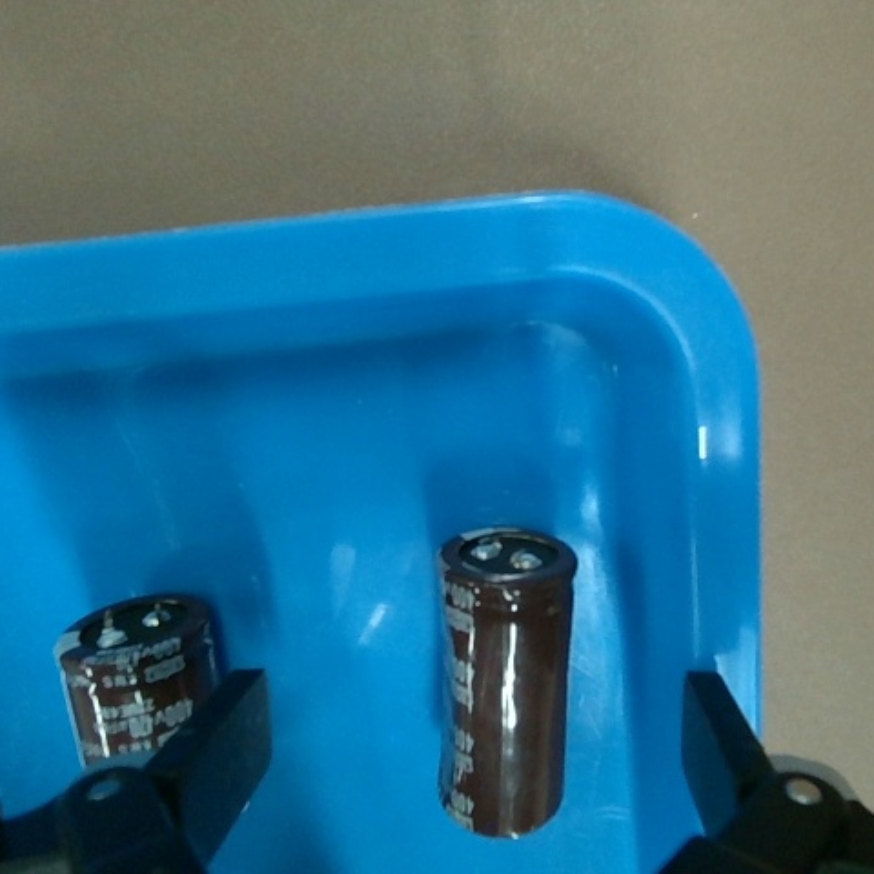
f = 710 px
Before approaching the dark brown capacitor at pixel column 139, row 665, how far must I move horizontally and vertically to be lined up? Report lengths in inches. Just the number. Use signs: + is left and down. [2.6, -0.7]
